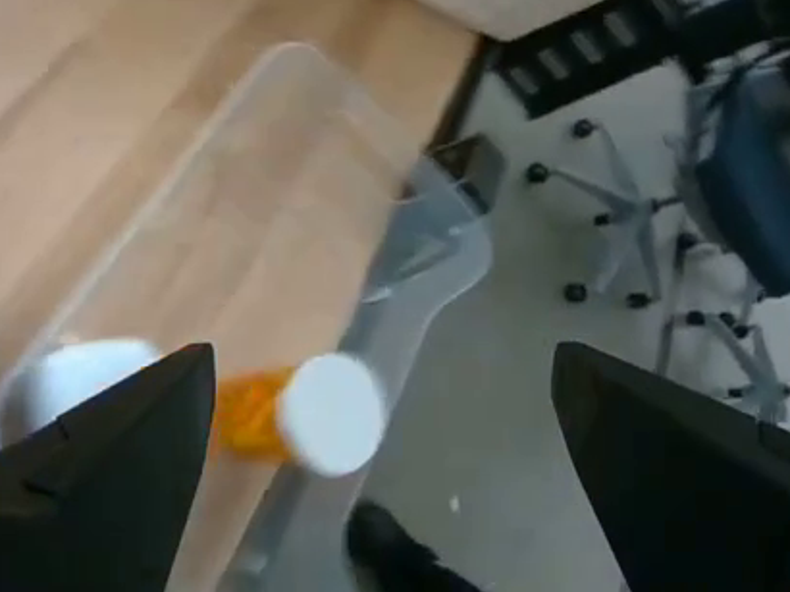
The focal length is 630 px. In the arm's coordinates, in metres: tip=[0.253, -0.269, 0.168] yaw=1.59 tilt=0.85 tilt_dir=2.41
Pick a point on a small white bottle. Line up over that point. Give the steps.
Small white bottle: at (85, 376)
Where the gripper would land: (84, 387)
Gap right in the picture ≈ -0.018 m
Gap up in the picture ≈ 0.001 m
Picture right, in the arm's axes = (cos(yaw), sin(yaw)) = (cos(1.59), sin(1.59)) = (-0.019, 1.000)
Picture up, in the arm's axes = (-sin(yaw), cos(yaw)) = (-1.000, -0.019)
Move = gap right × picture right + gap up × picture up = -0.018 × (-0.019, 1.000) + 0.001 × (-1.000, -0.019) = (-0.001, -0.018) m
New position = tip + move = (0.253, -0.269) + (-0.001, -0.018) = (0.252, -0.287) m
Length of the move = √((-0.001)² + (-0.018)²) = 0.018 m
Lined up to begin with (within 0.02 m)? 0.018 < 0.02, so yes
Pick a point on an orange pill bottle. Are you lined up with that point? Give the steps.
Orange pill bottle: at (299, 415)
Where the gripper would land: (84, 387)
Gap right in the picture ≈ 0.054 m
Gap up in the picture ≈ -0.010 m
Picture right, in the arm's axes = (cos(yaw), sin(yaw)) = (cos(1.59), sin(1.59)) = (-0.019, 1.000)
Picture up, in the arm's axes = (-sin(yaw), cos(yaw)) = (-1.000, -0.019)
Move = gap right × picture right + gap up × picture up = 0.054 × (-0.019, 1.000) + (-0.010) × (-1.000, -0.019) = (0.009, 0.054) m
New position = tip + move = (0.253, -0.269) + (0.009, 0.054) = (0.262, -0.215) m
Length of the move = √(0.009² + 0.054²) = 0.055 m
Lined up (within 0.02 m)? 0.055 ≥ 0.02, so no
